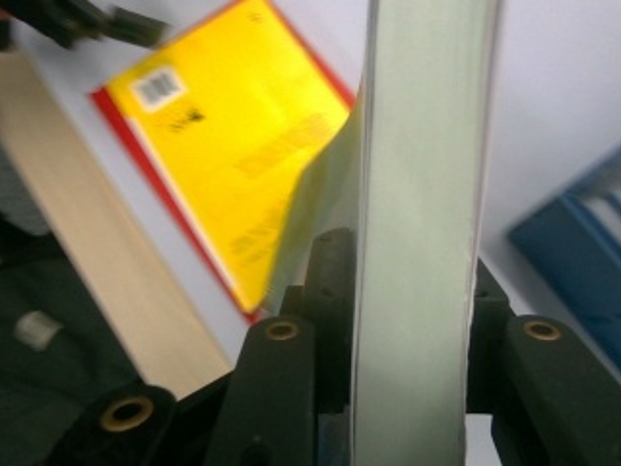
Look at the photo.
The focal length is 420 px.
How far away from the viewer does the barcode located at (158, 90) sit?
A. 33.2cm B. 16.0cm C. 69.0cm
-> A
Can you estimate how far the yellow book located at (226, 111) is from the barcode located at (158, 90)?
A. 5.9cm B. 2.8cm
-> A
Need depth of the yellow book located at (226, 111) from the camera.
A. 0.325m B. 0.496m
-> A
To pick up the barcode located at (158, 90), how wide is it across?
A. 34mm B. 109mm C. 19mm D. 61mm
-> A
